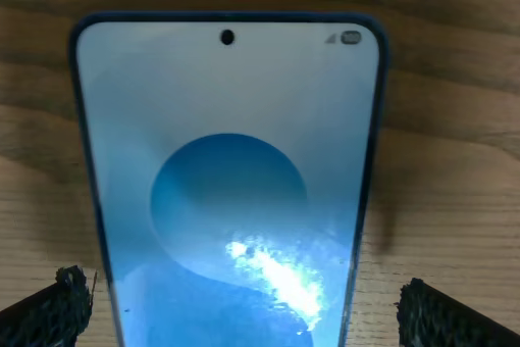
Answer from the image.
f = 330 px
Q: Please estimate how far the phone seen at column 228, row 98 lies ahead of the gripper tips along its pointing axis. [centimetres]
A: 1.9
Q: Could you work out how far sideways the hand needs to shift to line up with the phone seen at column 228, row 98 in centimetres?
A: 0.3 left
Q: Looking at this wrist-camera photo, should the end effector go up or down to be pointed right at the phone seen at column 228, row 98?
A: up
